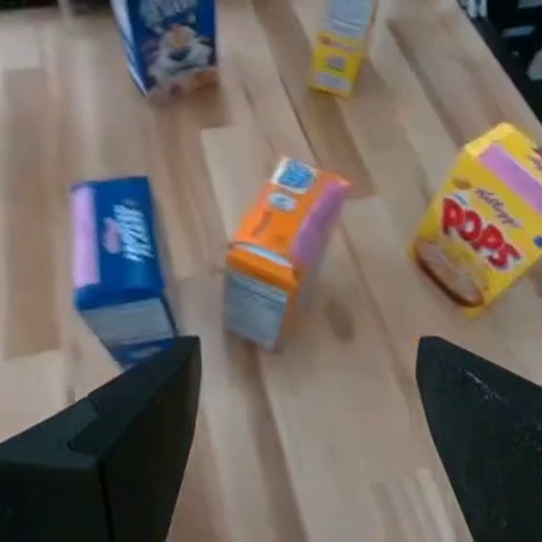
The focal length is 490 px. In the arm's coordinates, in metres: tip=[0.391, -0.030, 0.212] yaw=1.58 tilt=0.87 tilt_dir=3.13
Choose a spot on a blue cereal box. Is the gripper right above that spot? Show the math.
Blue cereal box: at (122, 303)
Where the gripper would land: (281, 485)
Error right in the picture ≈ -0.078 m
Error up in the picture ≈ 0.066 m
Picture right, in the arm's axes = (cos(yaw), sin(yaw)) = (cos(1.58), sin(1.58)) = (-0.009, 1.000)
Picture up, in the arm's axes = (-sin(yaw), cos(yaw)) = (-1.000, -0.009)
Move = error right × picture right + error up × picture up = -0.078 × (-0.009, 1.000) + 0.066 × (-1.000, -0.009) = (-0.065, -0.079) m
Target = tip + move = (0.391, -0.030) + (-0.065, -0.079) = (0.326, -0.109) m
Length of the move = √((-0.065)² + (-0.079)²) = 0.102 m
Lined up (within 0.02 m)? 0.102 ≥ 0.02, so no
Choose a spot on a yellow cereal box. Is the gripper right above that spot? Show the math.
Yellow cereal box: at (339, 39)
Where the gripper would land: (281, 485)
Error right in the picture ≈ 0.052 m
Error up in the picture ≈ 0.341 m
Picture right, in the arm's axes = (cos(yaw), sin(yaw)) = (cos(1.58), sin(1.58)) = (-0.009, 1.000)
Picture up, in the arm's axes = (-sin(yaw), cos(yaw)) = (-1.000, -0.009)
Move = error right × picture right + error up × picture up = 0.052 × (-0.009, 1.000) + 0.341 × (-1.000, -0.009) = (-0.341, 0.049) m
Target = tip + move = (0.391, -0.030) + (-0.341, 0.049) = (0.050, 0.019) m
Length of the move = √((-0.341)² + 0.049²) = 0.345 m
Lined up (within 0.02 m)? 0.345 ≥ 0.02, so no
